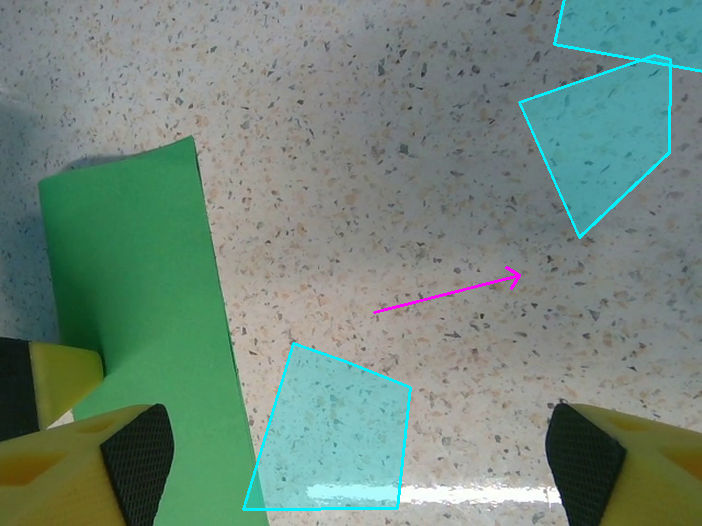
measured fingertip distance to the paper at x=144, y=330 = 15.6 centimeters.
